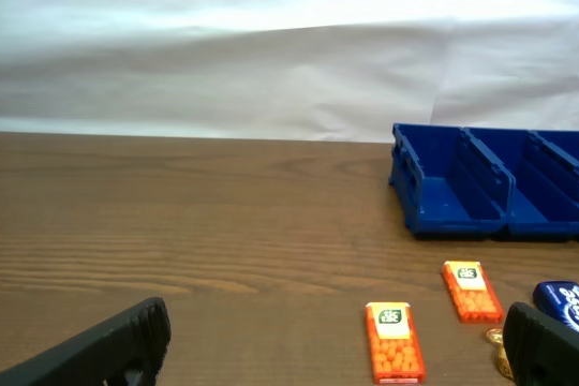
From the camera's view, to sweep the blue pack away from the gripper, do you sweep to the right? yes
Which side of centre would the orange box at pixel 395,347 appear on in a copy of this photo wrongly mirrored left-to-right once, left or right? left
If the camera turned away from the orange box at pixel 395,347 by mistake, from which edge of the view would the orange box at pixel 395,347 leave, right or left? right
